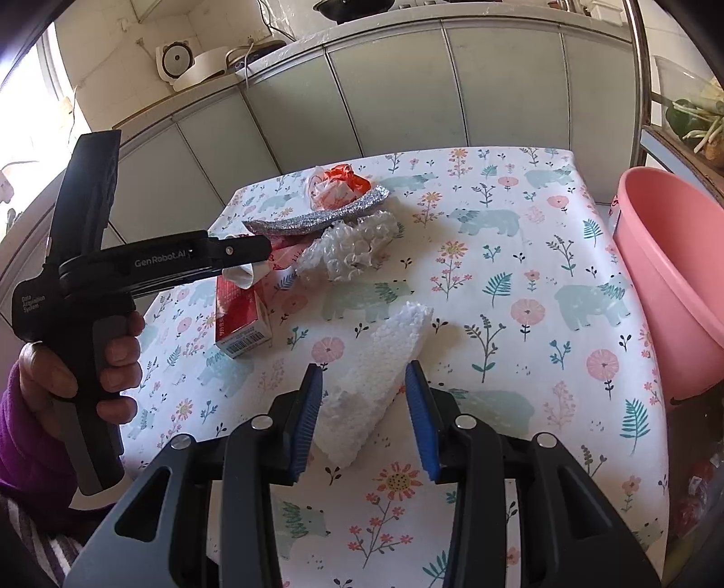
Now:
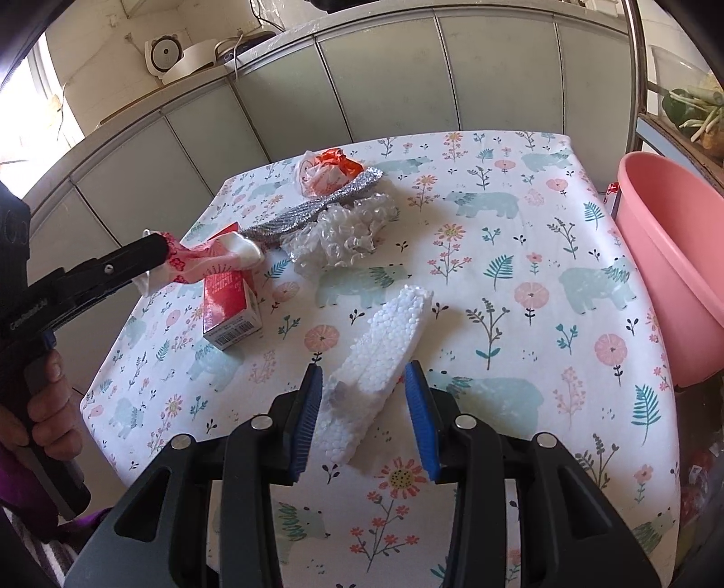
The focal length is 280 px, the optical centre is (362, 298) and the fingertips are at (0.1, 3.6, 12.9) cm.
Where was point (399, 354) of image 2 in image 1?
[399, 366]
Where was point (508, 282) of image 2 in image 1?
[506, 299]
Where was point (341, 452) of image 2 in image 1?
[343, 456]
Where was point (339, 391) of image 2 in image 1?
[343, 399]
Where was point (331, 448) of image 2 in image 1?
[333, 451]
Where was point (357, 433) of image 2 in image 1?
[358, 439]
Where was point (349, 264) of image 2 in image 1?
[347, 279]
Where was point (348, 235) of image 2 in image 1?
[348, 252]
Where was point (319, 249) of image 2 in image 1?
[322, 264]
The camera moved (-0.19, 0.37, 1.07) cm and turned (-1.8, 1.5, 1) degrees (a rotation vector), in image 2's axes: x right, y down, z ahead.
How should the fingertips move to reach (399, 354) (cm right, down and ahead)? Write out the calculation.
Match in image 1: (399, 366)
Lens distortion: small
Without the rotation = (399, 366) rotated by (1.8, -1.5, -1) degrees = (392, 356)
Shift in x = 392 − 399 = -7 px, too small to triangulate
Estimated depth ≈ 13.9 cm
Right of the camera = (x − centre x) × depth / focal length = (399 − 362) × 13.9 / 280 = 1.8 cm
Down from the camera = (y − centre y) × depth / focal length = (354 − 298) × 13.9 / 280 = 2.8 cm
From the fingertips = (right, down, depth) − fingertips = (1.8, 2.8, 13.9) − (0.1, 3.6, 12.9) = (1.7, -0.8, 1.0) cm
Between the fingers? maybe
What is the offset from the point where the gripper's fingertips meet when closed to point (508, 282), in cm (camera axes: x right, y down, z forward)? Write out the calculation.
Match in image 1: (506, 299)
Lens distortion: too large to triangulate
Estimated depth ≈ 15.7 cm
Right of the camera ≈ 9.1 cm
Down from the camera ≈ -1.0 cm
From the fingertips = (right, down, depth) − fingertips = (9.1, -1.0, 15.7) − (0.1, 3.6, 12.9) = (9.0, -4.6, 2.8) cm
Between the fingers? no
